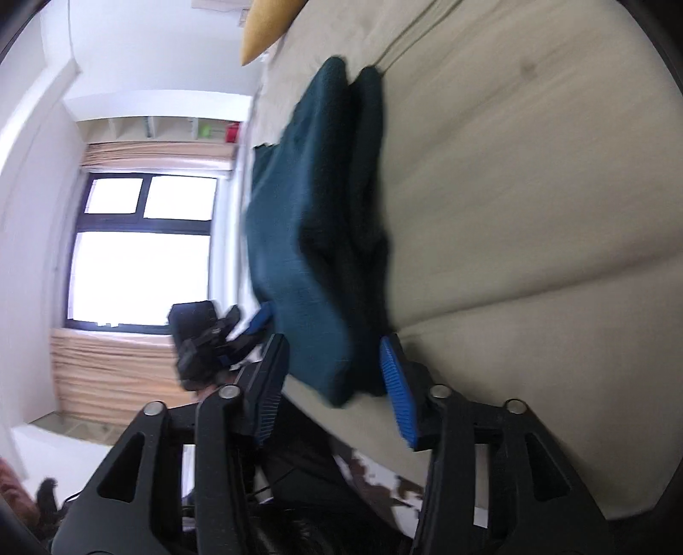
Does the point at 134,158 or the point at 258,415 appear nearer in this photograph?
the point at 258,415

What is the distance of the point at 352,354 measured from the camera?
12.3cm

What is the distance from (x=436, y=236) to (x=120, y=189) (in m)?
3.20

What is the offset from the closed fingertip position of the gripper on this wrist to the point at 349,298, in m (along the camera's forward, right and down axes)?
(0.001, 0.006, -0.025)

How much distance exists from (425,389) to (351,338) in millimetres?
51

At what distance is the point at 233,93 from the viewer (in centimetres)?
166.5

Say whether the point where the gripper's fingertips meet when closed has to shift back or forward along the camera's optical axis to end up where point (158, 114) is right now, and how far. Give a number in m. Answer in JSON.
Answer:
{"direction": "forward", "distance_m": 1.545}

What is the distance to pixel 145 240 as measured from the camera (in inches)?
83.59

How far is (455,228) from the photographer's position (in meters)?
0.09

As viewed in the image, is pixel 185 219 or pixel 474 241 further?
pixel 185 219

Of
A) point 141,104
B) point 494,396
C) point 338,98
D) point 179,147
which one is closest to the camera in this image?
point 494,396

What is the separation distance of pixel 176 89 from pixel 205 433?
2.43m

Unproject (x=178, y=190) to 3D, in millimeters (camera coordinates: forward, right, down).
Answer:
(2321, -1632, -881)

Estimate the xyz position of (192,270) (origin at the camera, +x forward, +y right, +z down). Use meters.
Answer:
(2.297, -1.376, -0.044)

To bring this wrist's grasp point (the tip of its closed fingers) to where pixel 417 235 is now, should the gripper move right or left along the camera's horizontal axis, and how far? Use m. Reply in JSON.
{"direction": "right", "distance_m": 0.036}

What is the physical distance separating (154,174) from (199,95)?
1093 millimetres

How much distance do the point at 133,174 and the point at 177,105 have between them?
1.04 m

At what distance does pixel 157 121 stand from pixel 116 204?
3.180 feet

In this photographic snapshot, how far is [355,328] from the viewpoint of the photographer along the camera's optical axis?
0.12 m

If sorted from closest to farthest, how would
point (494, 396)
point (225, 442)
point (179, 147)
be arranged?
point (225, 442), point (494, 396), point (179, 147)

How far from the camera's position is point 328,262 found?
13.5 cm

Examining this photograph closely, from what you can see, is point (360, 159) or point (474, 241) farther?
point (360, 159)

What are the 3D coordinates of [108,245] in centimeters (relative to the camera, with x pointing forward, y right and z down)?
(192.5, -228.0, -29.6)

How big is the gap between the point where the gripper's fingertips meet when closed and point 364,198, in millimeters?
80

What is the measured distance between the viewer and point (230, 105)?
1791mm

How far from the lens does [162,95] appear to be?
1.47 meters

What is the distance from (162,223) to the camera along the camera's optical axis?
221.9 cm
